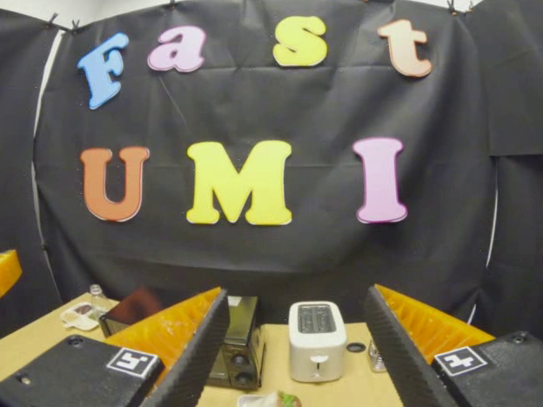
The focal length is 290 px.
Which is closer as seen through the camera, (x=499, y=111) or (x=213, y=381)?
(x=213, y=381)

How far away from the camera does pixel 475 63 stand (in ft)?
2.445

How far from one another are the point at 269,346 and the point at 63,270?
1.001 metres

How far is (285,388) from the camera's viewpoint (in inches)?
20.24

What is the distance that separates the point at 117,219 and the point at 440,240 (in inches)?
46.00

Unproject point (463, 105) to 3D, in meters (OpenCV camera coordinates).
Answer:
(0.695, -0.393, 0.777)

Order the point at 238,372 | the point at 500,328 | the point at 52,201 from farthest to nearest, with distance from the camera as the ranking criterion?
the point at 52,201 > the point at 500,328 > the point at 238,372

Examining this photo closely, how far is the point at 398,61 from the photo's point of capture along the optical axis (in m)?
0.807

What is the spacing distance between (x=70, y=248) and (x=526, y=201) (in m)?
1.753

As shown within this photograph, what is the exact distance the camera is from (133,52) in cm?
87.9

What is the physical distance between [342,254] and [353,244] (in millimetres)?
50

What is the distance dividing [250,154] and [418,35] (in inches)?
33.61

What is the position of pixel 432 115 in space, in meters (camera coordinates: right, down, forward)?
(0.543, -0.331, 0.782)

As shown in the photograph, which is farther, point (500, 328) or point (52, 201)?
point (52, 201)

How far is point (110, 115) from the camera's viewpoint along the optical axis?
0.912 metres

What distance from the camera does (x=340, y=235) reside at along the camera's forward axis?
85.8 cm

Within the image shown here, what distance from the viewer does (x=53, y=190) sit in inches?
37.66

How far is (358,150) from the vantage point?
83.5 cm

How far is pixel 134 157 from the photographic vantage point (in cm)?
91.5

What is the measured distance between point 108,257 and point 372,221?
3.252 feet

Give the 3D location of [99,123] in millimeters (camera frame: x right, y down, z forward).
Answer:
(-695, -347, 918)

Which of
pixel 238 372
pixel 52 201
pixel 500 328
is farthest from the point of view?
pixel 52 201

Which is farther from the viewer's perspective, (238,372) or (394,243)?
(394,243)
